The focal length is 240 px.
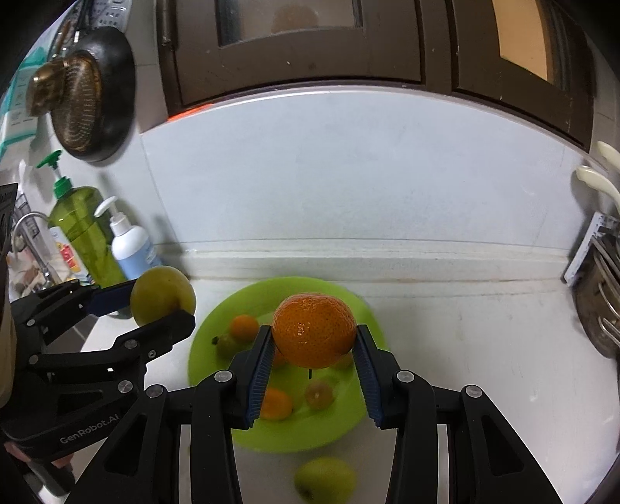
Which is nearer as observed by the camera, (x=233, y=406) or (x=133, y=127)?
(x=233, y=406)

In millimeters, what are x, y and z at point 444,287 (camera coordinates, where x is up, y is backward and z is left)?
(-30, -307, -189)

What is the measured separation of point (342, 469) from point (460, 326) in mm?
223

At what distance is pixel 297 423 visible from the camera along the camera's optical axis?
185 millimetres

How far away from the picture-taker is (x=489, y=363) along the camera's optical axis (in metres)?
0.210

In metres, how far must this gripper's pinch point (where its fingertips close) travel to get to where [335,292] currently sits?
0.167

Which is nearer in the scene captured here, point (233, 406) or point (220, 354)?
point (233, 406)

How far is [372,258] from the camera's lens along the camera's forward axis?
1.004 feet

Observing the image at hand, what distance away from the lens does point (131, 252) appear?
243 millimetres

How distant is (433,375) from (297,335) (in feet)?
0.653

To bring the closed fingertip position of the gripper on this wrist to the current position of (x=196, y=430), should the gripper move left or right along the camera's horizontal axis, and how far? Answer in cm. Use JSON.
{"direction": "left", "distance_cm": 3.4}

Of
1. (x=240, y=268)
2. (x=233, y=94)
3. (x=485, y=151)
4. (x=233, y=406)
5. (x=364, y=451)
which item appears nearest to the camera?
(x=233, y=406)

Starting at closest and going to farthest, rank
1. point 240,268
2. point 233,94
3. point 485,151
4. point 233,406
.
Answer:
point 233,406 < point 485,151 < point 233,94 < point 240,268

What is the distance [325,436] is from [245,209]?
270mm

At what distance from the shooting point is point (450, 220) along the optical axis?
0.268 metres

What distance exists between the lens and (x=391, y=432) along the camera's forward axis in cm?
17.8

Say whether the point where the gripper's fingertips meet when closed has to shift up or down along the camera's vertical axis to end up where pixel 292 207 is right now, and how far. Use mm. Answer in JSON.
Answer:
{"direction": "up", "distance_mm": 109}

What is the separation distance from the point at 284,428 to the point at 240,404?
15.2 cm

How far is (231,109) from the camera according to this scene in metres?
0.206

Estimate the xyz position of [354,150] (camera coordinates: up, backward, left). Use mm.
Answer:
(123, -229, -43)

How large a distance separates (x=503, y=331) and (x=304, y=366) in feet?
0.962

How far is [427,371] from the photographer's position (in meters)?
0.222

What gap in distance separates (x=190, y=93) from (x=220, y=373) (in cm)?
35.7

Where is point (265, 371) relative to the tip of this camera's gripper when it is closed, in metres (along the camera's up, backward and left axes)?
(-0.008, 0.037, 0.021)

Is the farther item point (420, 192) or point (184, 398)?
point (420, 192)

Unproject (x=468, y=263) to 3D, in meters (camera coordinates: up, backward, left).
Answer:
(0.004, -0.290, -0.222)

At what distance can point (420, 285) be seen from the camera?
0.316 metres
